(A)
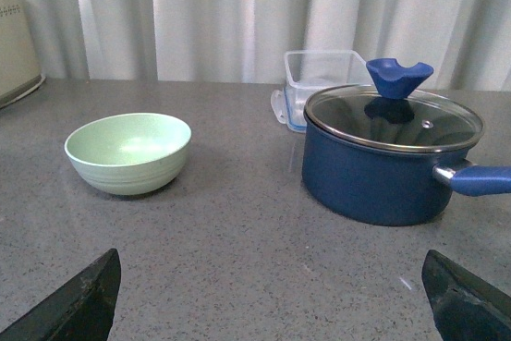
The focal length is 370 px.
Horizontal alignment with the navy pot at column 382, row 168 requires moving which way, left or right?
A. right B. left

A

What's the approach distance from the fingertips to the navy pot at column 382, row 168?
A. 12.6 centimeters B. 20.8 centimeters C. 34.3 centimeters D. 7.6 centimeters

B

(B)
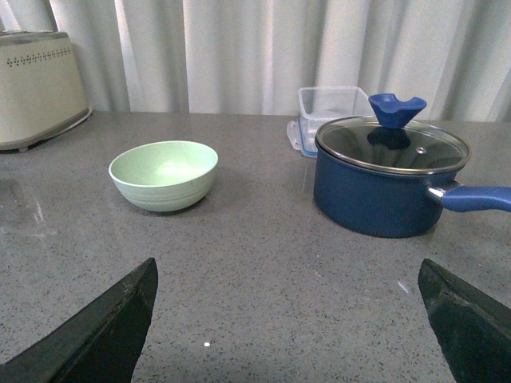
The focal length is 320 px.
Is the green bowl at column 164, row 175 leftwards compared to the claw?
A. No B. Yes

B

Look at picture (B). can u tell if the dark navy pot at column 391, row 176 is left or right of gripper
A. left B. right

B

